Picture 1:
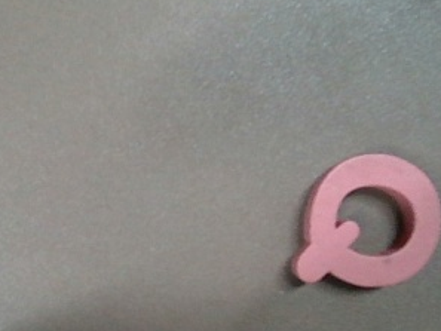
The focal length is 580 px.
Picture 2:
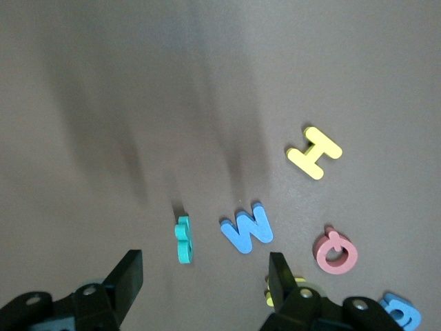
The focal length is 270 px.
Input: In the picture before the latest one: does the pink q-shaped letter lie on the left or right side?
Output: right
